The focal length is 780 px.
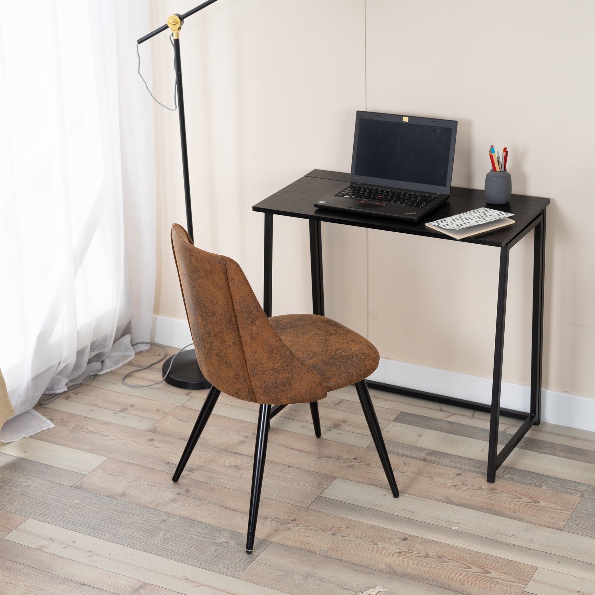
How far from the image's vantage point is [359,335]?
2.17m

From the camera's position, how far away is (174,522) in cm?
212

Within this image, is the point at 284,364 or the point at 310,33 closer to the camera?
the point at 284,364

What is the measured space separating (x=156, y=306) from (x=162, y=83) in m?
0.89

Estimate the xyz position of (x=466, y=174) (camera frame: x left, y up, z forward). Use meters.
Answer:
(-0.53, 0.38, 2.43)

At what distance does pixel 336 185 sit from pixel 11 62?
106 cm

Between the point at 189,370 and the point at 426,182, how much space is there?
3.74ft

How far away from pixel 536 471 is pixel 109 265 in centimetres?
165

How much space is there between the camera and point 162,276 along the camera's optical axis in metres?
3.14

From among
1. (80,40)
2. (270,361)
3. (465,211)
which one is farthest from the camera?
(80,40)

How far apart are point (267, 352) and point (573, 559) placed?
0.92 metres

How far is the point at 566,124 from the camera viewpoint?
223 cm

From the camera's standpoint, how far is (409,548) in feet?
6.55

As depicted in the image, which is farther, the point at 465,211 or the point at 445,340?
the point at 445,340

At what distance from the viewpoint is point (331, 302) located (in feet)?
9.21

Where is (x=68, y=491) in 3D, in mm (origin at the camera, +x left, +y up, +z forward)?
(667, -565, 2273)

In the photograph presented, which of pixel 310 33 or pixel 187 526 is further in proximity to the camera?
pixel 310 33

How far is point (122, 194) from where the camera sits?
2.90 metres

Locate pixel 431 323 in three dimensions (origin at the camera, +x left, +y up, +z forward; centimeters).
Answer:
(-45, -9, 264)

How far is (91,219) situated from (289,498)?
49.6 inches

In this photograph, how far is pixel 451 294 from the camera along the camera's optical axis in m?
2.57

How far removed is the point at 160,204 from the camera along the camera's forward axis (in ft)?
9.96

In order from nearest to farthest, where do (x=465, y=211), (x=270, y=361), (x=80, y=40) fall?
(x=270, y=361) < (x=465, y=211) < (x=80, y=40)
